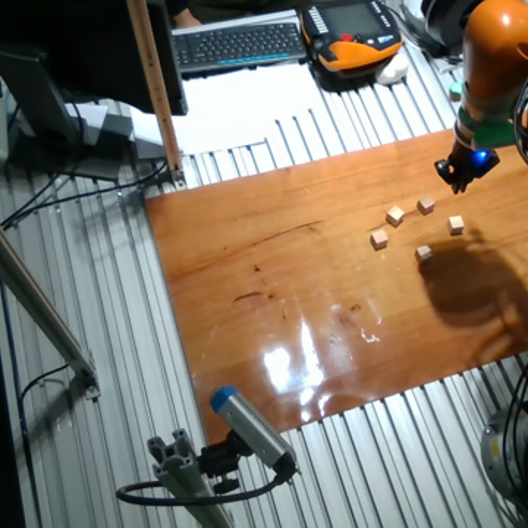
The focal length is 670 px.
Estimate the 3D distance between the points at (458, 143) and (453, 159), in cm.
4.0
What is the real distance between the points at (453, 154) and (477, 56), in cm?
26.2
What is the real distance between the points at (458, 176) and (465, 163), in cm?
5.4
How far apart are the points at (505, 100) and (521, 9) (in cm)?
14.6
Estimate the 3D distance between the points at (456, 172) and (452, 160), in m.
0.06
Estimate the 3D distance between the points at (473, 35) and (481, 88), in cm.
8.8
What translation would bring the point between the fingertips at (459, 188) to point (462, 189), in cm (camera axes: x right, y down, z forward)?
0.4, 0.4, -1.2
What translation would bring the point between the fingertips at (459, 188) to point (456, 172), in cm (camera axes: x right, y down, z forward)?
-1.3, -2.6, -4.5
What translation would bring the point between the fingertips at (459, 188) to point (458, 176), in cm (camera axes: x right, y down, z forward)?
-1.1, -1.7, -5.1
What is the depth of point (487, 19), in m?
0.96
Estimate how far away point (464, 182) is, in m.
1.32
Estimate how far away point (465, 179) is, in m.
1.31
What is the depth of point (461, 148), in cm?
120.9
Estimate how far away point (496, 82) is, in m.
1.02
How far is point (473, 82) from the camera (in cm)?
105.4
